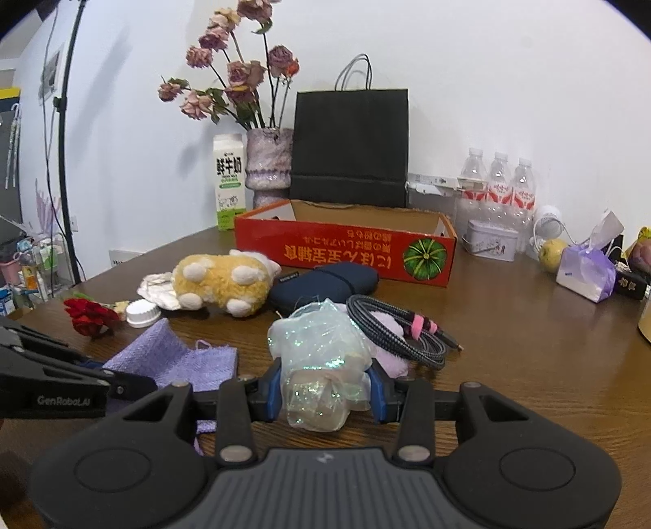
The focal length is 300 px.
Prompt: What's the depth of the surface at (450, 333) in this frame in mm? Format: JSON
Response: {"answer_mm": 288}

Prompt: What's the depth of the surface at (95, 265) in this frame in mm? Format: JSON
Response: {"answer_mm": 1200}

Prompt: What's the depth of the surface at (478, 242) in this frame in mm? Format: JSON
Response: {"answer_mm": 540}

Prompt: What's the depth of the surface at (446, 178) in this frame in mm? Format: JSON
Response: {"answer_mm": 520}

Prompt: What's the depth of the surface at (130, 81) in this frame in mm? Format: JSON
Response: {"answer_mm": 763}

Prompt: What's the depth of the surface at (439, 346) in this frame in mm? Format: JSON
Response: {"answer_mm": 227}

Prompt: Depth to the surface at (505, 412), please. Answer in mm. Format: JSON
Response: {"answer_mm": 71}

